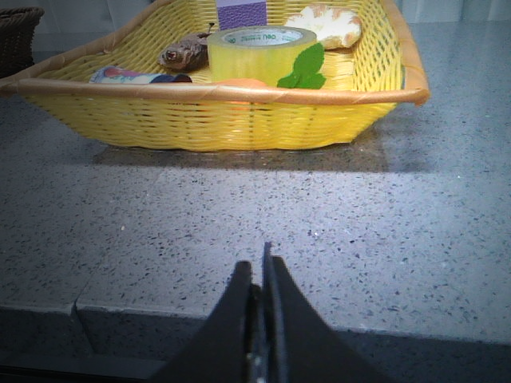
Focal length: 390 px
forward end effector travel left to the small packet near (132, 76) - 22 centimetres
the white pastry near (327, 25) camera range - 47 centimetres
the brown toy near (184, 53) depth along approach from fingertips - 38 centimetres
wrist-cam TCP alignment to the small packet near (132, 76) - left 10 centimetres, up 4 centimetres
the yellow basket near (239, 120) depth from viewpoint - 27 centimetres
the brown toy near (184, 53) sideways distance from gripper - left 8 centimetres
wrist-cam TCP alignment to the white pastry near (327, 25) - right 8 centimetres, up 8 centimetres
